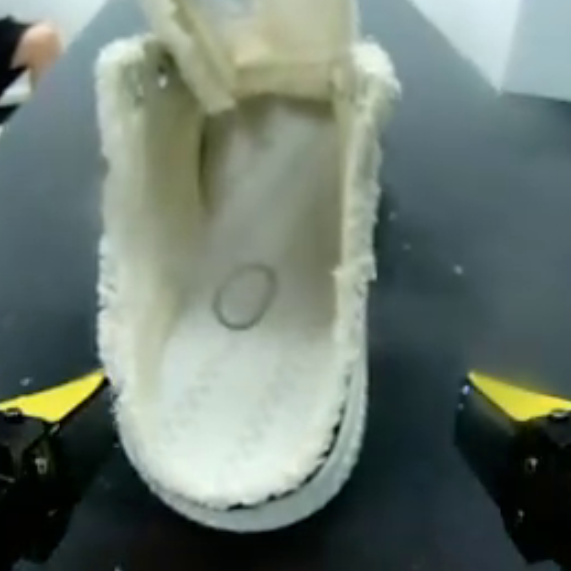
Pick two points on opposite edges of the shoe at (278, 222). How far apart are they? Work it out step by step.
Real size ≈ 7.9 cm
Edges: (104, 222), (375, 222)
Size in the image = 375 - 104 = 271 px
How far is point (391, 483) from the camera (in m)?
0.137
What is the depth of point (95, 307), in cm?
18.7
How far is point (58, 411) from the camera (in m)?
0.085
